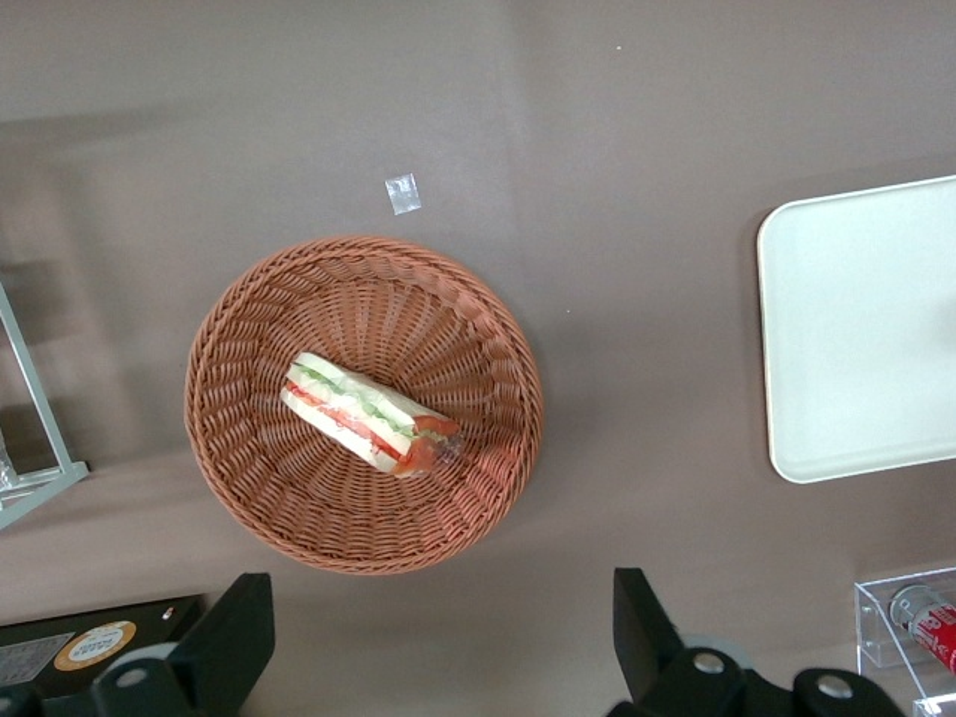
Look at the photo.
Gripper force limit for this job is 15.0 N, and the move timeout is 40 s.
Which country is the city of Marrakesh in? Marrakesh is in Morocco.
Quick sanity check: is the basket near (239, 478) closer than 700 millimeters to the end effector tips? Yes.
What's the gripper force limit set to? The gripper force limit is 15.0 N.
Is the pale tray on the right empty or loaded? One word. Empty
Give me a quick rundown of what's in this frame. A round woven brown basket sits on a grey-brown surface with a sandwich inside it. A pale rectangular tray is on the right, with a clear container holding a red and silver can below it. Black gripper fingers come in from the bottom edge, and there's a black box with a round orange-and-white label at the lower left.
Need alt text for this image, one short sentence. Overhead view of a sandwich in a round wicker basket, with a pale tray to the right and black gripper fingers at the bottom.
